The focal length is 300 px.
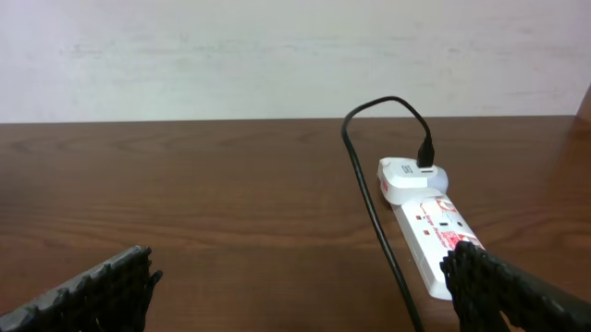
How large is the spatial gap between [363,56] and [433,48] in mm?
125

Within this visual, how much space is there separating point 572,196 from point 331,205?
12.06 inches

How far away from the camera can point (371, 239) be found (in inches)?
12.79

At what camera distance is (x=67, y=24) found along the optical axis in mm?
516

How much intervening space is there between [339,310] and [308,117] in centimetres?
41.7

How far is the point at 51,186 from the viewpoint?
439mm

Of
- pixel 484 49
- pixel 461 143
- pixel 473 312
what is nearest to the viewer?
pixel 473 312

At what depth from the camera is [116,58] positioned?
1.791 ft

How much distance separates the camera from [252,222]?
14.03 inches

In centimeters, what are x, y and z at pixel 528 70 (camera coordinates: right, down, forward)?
(43.7, -17.9, 56.1)

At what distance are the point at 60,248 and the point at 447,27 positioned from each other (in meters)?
0.657

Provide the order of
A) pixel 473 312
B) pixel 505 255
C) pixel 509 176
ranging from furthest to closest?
pixel 509 176
pixel 505 255
pixel 473 312

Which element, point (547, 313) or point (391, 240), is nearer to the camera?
point (547, 313)

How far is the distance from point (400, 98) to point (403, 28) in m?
0.128

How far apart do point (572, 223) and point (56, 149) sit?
30.83 inches

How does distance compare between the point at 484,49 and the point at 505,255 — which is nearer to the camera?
the point at 505,255

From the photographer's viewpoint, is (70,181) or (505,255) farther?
(70,181)

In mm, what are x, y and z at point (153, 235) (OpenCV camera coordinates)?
(-164, 80, 345)

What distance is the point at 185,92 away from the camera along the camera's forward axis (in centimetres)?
58.0

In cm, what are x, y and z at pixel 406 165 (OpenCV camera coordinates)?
(12.7, -0.1, 34.4)

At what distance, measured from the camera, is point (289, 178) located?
0.429 metres

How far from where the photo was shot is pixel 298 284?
11.09 inches

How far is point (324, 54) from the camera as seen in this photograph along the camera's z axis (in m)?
0.547
